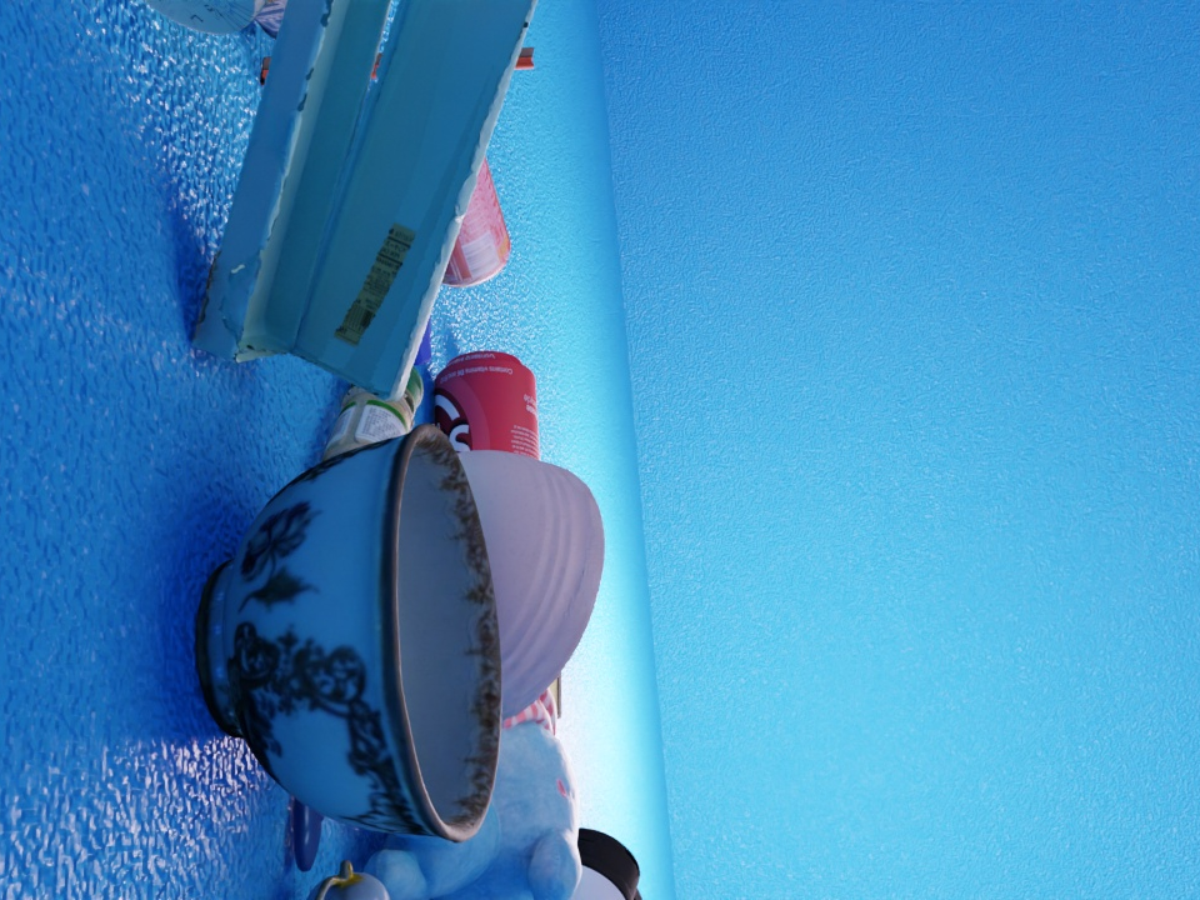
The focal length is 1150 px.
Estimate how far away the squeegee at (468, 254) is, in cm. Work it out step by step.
Edges: (263, 58), (428, 361)
True size ~ 20.8 cm
Apparent size = sqrt((428 - 263)**2 + (361 - 58)**2) = 345 px
Distance = focal length * true size / apparent size = 1150 * 20.8 / 345 = 69.3 cm
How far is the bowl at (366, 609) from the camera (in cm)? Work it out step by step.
Edges: (421, 427), (421, 836)
True size ~ 16.3 cm
Apparent size = 836 - 427 = 409 px
Distance = focal length * true size / apparent size = 1150 * 16.3 / 409 = 45.8 cm
